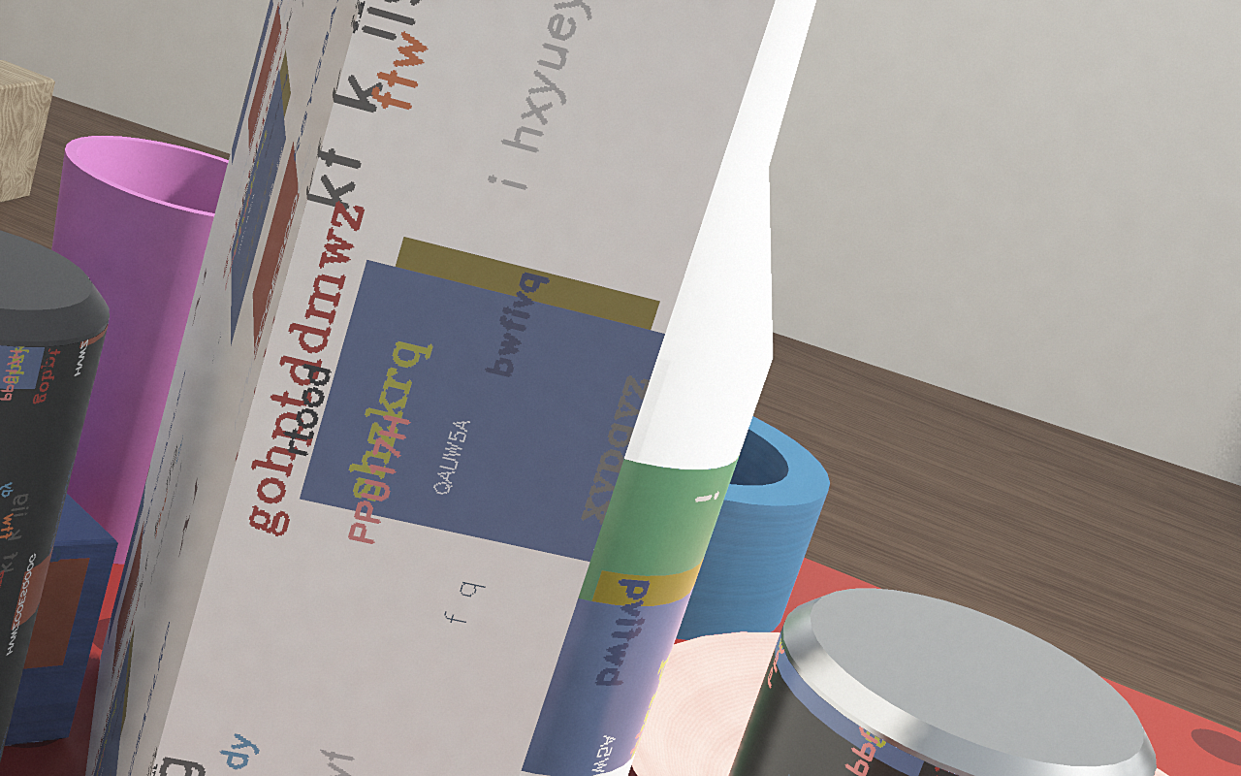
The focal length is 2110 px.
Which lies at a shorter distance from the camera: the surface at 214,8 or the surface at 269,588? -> the surface at 269,588
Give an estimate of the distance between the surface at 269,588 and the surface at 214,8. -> 385.2 cm
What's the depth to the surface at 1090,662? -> 291.1 cm
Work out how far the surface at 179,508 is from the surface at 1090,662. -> 265.1 cm
